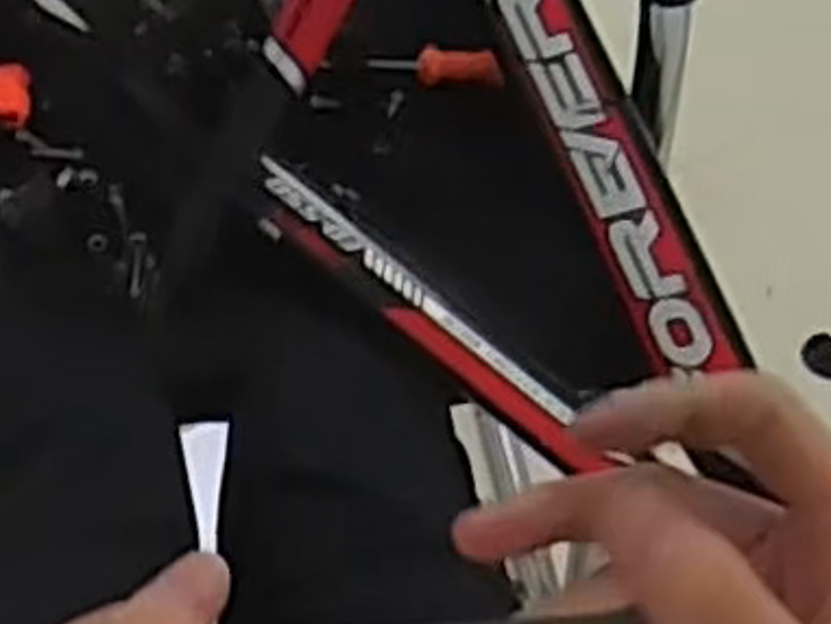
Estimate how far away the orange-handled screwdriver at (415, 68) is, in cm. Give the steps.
Opposite edges: (324, 66), (502, 66)
Physical size parallel to the image plane ≈ 11.6 cm
Size in pixels = 502 − 324 = 178 px
Focal length ≈ 1440 px
Distance from the camera = focal length × physical size / size in pixels = 1440 × 11.6 / 178 = 93.8 cm
